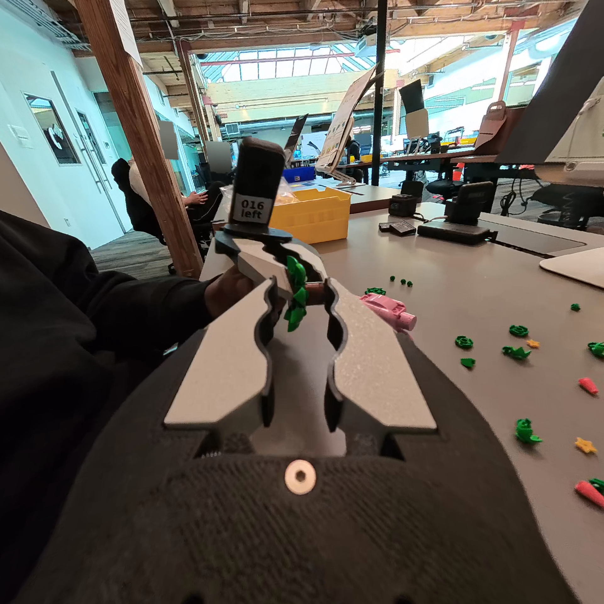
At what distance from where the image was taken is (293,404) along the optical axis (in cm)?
22.4

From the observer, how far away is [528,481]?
15.6 centimetres

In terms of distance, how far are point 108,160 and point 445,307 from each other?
6017 millimetres

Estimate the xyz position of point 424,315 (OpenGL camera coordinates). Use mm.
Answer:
(153, -18, -318)

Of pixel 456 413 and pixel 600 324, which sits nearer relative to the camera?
pixel 456 413

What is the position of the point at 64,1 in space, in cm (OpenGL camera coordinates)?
(-329.6, 417.2, -351.4)

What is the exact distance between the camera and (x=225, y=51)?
186.72 inches

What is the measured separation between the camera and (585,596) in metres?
0.116

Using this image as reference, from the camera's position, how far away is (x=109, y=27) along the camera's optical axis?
1.320 meters

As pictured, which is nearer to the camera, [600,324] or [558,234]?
[600,324]

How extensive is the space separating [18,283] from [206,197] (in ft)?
7.394

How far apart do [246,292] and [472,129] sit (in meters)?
6.611

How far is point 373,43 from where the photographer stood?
15.802 ft

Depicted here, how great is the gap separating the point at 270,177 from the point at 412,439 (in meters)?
0.259

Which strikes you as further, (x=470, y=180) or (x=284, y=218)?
(x=470, y=180)

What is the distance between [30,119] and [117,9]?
3.090 metres

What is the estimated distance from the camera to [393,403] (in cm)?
6.8

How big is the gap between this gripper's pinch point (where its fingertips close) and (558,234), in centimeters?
63.0

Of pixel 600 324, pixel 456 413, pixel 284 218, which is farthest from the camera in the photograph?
pixel 284 218

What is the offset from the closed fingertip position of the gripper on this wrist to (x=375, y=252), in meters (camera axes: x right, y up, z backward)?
(0.152, 0.088, -0.372)

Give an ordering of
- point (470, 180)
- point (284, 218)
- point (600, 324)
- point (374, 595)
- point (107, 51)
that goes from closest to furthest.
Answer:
point (374, 595), point (600, 324), point (284, 218), point (107, 51), point (470, 180)

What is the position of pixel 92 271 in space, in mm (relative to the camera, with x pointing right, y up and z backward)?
(-327, 48, -395)

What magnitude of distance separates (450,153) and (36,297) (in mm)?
2697

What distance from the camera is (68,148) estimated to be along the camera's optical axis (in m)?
3.689

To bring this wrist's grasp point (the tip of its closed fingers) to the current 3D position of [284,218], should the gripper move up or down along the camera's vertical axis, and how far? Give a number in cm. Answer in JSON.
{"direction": "up", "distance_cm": 17.4}

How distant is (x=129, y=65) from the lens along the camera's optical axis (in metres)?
1.400

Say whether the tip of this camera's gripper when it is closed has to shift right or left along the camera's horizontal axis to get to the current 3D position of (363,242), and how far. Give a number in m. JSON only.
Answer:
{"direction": "right", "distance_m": 0.144}
